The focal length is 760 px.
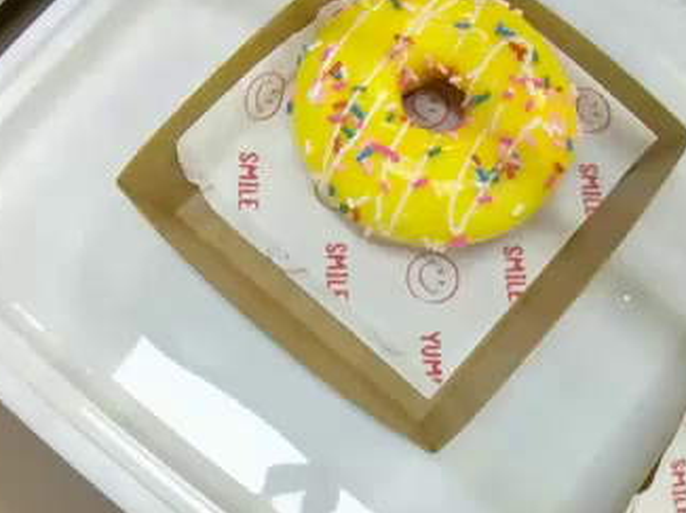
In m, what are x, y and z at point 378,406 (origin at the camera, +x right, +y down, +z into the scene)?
(0.011, 0.046, 0.234)

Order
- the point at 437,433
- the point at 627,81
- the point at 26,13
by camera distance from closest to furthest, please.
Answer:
the point at 437,433
the point at 627,81
the point at 26,13

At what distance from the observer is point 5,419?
9.66 inches

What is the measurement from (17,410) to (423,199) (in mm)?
141

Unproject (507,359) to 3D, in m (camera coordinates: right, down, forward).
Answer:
(0.051, 0.032, 0.234)

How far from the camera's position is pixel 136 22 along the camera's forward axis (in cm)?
26.7

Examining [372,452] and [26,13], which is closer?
[372,452]

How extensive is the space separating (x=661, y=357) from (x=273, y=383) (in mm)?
134

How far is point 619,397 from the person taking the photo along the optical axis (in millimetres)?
246

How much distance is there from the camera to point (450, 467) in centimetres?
23.9

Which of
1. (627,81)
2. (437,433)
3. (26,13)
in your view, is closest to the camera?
(437,433)

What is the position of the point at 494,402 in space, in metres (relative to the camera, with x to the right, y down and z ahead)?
(0.050, 0.047, 0.245)

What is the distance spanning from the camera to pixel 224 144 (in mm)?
250

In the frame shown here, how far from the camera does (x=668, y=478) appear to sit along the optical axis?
0.767 ft

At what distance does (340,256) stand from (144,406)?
8.1 cm

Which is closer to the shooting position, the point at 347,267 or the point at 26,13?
the point at 347,267

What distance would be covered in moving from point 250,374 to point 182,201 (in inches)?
2.37

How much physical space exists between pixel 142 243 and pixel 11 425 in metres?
0.078

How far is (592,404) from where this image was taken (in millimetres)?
245

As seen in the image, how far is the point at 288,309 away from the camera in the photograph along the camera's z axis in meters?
0.246

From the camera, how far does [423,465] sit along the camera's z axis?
23.9 cm

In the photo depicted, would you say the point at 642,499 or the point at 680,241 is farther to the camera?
the point at 680,241

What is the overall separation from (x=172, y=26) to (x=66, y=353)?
122mm
